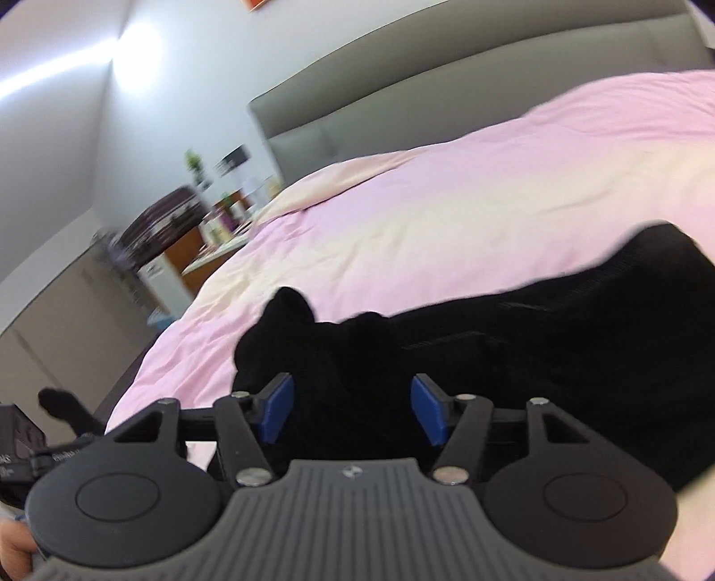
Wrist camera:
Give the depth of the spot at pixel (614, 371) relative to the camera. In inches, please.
7.3 inches
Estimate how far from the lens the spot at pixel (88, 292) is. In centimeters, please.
229.7 centimeters
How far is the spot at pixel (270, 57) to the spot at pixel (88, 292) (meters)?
2.546 meters
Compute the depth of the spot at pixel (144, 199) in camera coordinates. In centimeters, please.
202.0 centimeters
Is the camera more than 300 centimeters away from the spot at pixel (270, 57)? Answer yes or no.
no
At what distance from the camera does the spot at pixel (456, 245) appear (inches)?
17.0 inches
